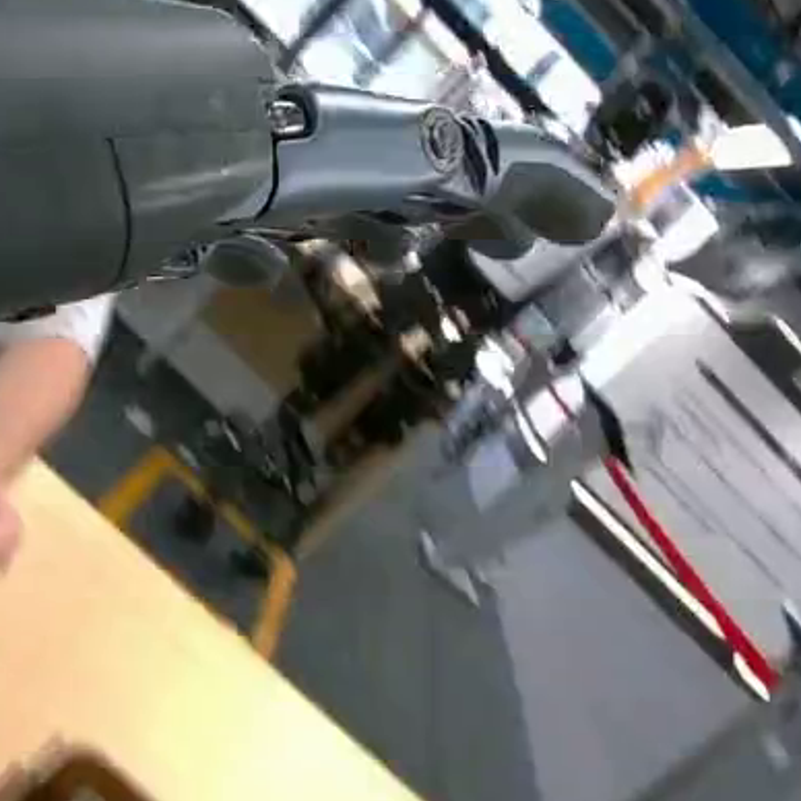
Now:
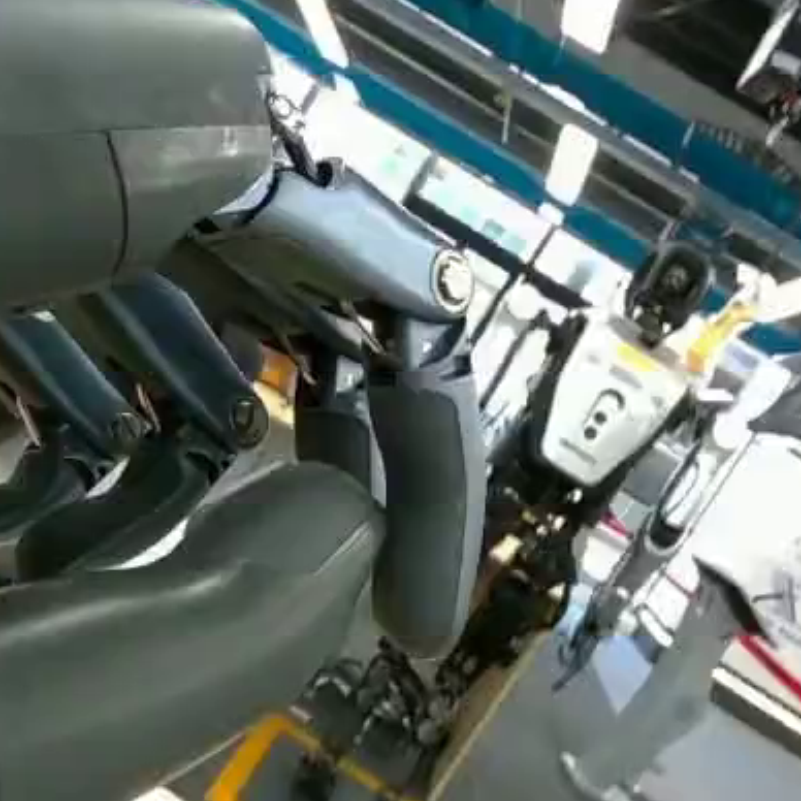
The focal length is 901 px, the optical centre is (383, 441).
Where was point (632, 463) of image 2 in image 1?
[553, 285]
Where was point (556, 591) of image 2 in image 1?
[451, 388]
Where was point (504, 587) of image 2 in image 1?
[408, 378]
